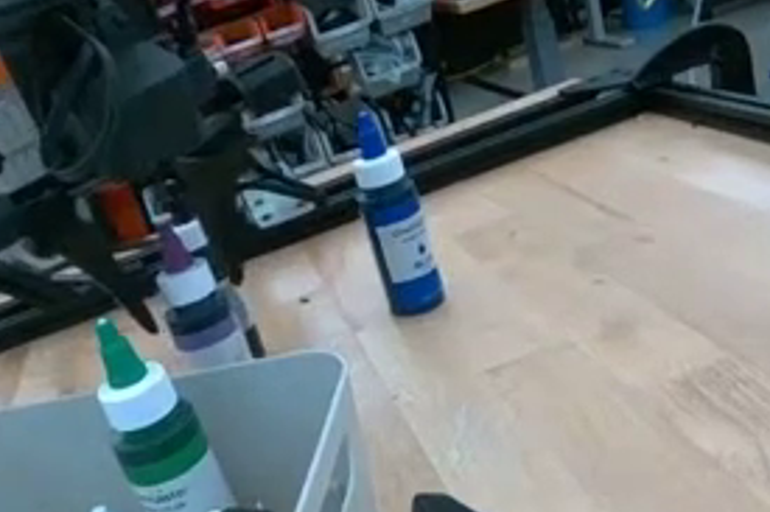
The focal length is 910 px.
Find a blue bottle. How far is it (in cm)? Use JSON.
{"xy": [407, 233], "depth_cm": 51.9}
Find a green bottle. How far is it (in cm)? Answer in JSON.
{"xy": [155, 437], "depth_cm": 33.1}
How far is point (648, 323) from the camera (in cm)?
43.8
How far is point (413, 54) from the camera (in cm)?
213.5
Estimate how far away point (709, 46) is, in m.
0.727
